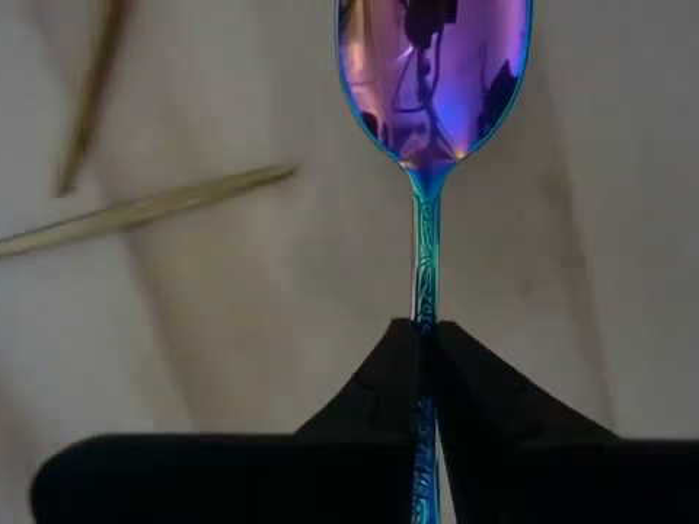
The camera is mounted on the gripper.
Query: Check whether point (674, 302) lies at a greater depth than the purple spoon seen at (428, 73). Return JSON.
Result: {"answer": true}
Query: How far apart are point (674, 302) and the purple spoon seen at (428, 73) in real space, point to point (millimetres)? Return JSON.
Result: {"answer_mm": 103}
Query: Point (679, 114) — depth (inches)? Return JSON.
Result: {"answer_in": 4.9}
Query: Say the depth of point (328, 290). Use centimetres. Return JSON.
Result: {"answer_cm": 15.3}
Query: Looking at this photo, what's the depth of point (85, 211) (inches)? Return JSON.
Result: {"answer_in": 6.4}
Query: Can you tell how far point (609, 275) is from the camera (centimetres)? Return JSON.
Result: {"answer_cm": 13.6}
